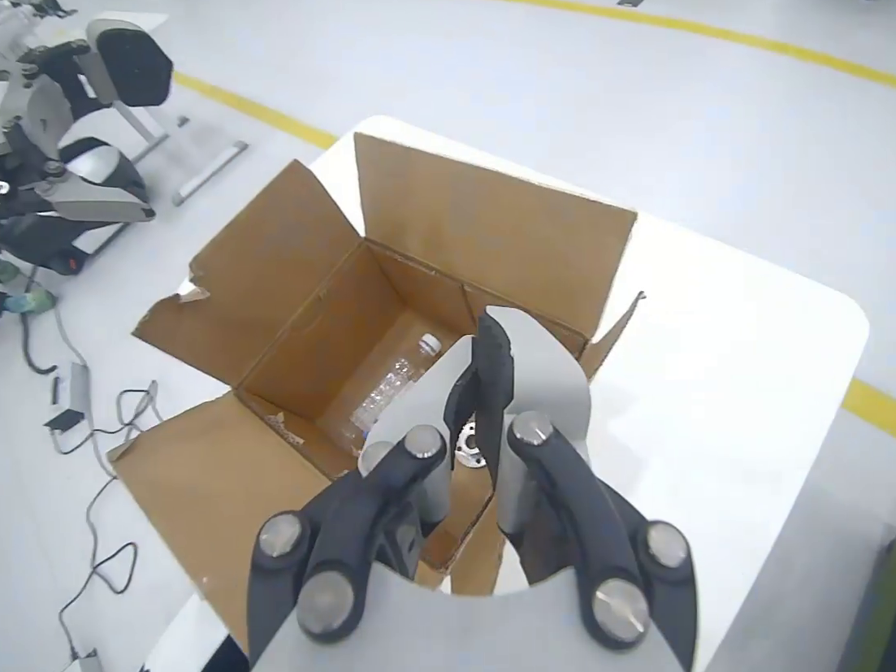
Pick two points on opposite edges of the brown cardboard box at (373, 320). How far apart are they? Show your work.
Real size ≈ 42.4 cm
Endpoints: (138, 501), (547, 187)
Size in the image = √((547 − 138)² + (501 − 187)²) = 516 px
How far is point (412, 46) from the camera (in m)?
2.132
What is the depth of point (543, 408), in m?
0.094
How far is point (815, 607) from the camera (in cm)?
80.5
